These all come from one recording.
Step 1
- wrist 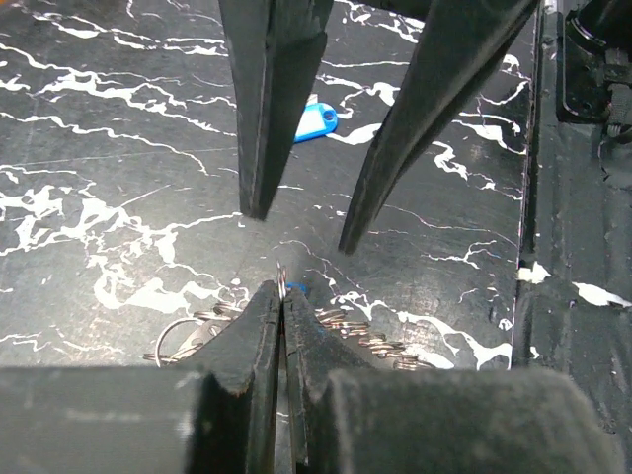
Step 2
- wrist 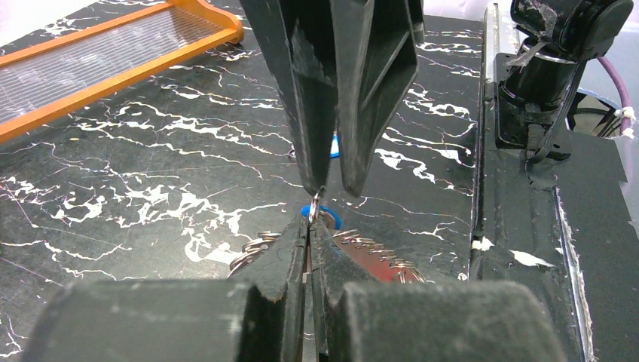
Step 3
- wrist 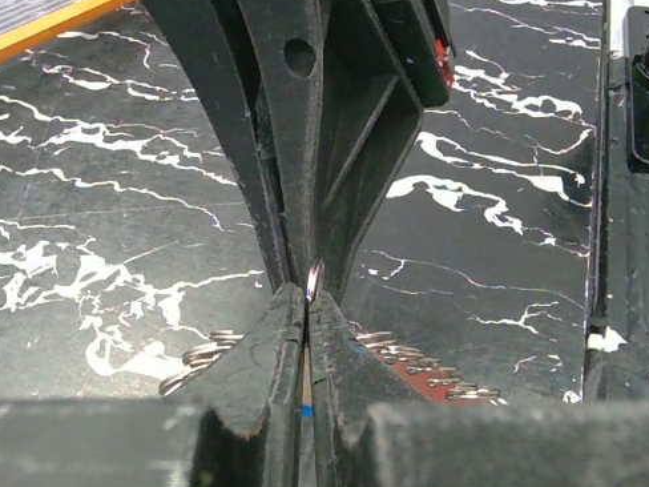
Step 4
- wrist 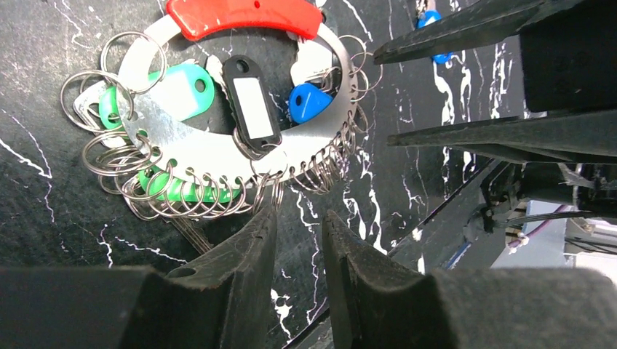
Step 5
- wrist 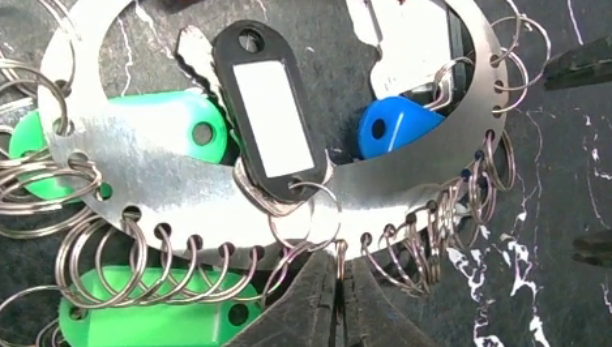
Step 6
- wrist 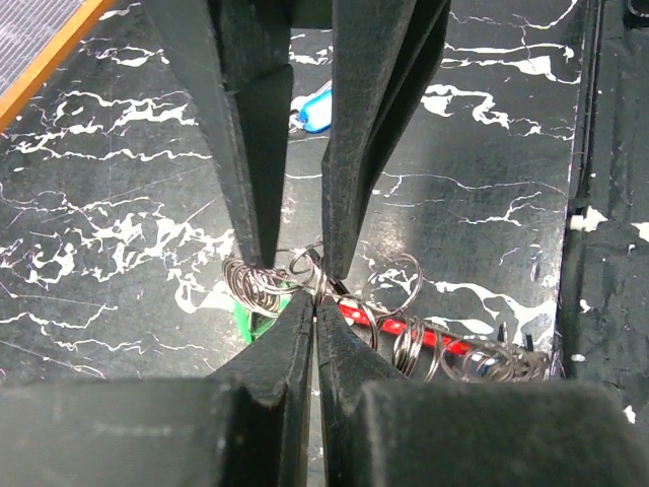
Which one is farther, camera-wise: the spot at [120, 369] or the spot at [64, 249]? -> the spot at [64, 249]
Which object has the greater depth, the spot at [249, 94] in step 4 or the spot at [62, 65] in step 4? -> the spot at [249, 94] in step 4
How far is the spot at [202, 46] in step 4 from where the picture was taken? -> 14.2 centimeters
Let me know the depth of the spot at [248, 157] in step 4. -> 15.2 centimeters
